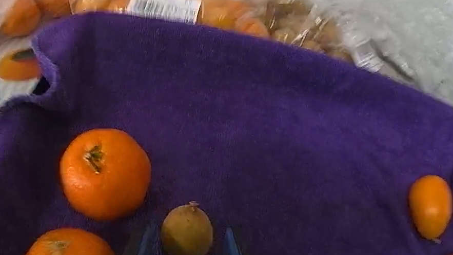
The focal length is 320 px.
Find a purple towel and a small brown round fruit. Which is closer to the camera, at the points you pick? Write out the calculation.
Purple towel: at (299, 148), depth ≈ 19.2 cm
Small brown round fruit: at (185, 236), depth ≈ 13.0 cm
Depths: 13.0 < 19.2
Closer to the camera: small brown round fruit
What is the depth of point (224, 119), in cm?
19.5
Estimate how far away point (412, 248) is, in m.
0.156
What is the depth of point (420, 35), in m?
0.258
